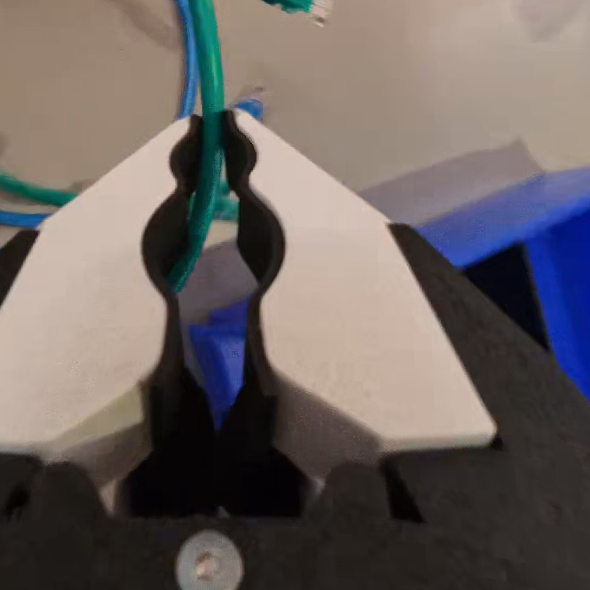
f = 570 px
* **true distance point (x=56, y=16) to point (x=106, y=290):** 8.1 in
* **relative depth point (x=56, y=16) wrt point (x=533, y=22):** -6.4 in
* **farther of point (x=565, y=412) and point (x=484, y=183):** Point (x=484, y=183)
